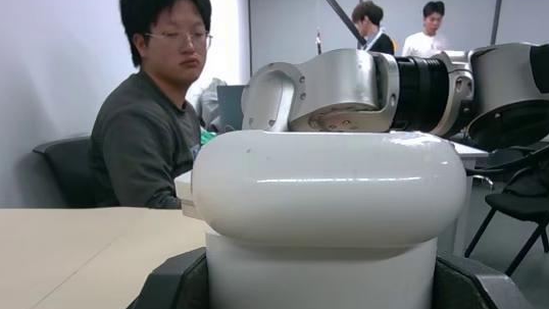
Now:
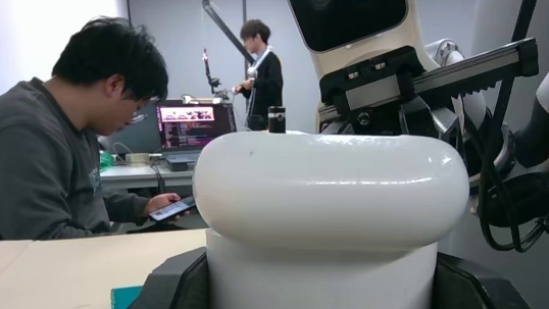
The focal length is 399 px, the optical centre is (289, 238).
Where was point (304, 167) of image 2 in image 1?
moved
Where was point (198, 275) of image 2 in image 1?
on the gripper
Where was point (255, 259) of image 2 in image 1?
moved
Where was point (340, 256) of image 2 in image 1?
moved
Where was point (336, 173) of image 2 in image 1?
moved
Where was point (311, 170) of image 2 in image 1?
moved
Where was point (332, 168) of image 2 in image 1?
moved
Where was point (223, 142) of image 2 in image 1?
on the gripper
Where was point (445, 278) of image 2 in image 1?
on the gripper
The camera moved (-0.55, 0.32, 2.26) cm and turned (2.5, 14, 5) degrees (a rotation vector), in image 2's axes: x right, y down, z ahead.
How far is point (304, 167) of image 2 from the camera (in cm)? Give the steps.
Match in image 1: it moved, so can't triangulate
Depth by eye ≈ 7.5 cm
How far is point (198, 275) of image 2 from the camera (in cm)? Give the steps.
Match in image 1: it moves with the camera, so can't triangulate
Depth by eye ≈ 8.5 cm
